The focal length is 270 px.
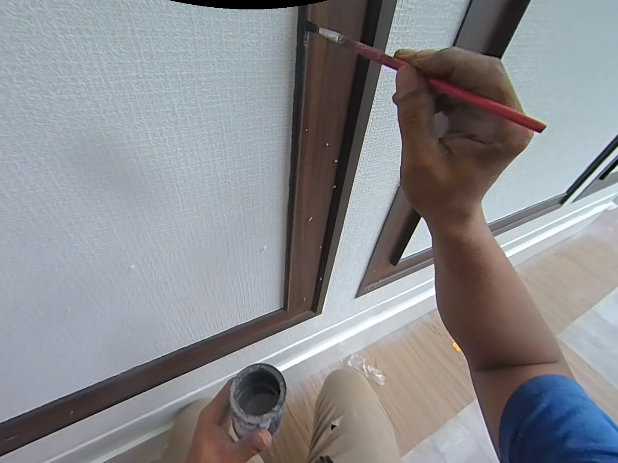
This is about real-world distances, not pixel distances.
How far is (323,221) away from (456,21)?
0.29m

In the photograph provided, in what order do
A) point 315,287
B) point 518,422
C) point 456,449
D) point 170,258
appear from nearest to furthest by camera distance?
point 518,422 → point 170,258 → point 315,287 → point 456,449

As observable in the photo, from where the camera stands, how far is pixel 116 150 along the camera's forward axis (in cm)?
22.8

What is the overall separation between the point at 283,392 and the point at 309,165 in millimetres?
281

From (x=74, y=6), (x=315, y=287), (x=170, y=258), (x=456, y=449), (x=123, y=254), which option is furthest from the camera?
(x=456, y=449)

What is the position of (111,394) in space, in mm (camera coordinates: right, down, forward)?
(-348, 288, 471)

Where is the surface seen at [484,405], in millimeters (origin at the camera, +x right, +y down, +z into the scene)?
(200, 199, 308)

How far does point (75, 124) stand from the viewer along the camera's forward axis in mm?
204

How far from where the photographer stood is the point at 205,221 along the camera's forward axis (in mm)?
318

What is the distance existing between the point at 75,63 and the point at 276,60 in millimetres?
148

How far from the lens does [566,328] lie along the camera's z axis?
3.664ft

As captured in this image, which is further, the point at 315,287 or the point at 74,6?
the point at 315,287

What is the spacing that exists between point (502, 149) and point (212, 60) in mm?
226

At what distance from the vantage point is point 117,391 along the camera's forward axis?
471 mm

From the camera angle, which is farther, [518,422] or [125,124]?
[518,422]

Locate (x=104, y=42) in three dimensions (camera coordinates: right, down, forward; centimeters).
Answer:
(-14.1, -13.0, 18.3)

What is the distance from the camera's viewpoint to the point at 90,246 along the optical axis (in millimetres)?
271

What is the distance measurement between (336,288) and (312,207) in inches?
10.16

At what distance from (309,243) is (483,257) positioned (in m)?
0.26

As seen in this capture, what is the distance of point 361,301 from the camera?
2.384ft

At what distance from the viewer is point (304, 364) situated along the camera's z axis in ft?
3.01

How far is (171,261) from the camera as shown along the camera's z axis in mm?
333

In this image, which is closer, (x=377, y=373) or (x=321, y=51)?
(x=321, y=51)
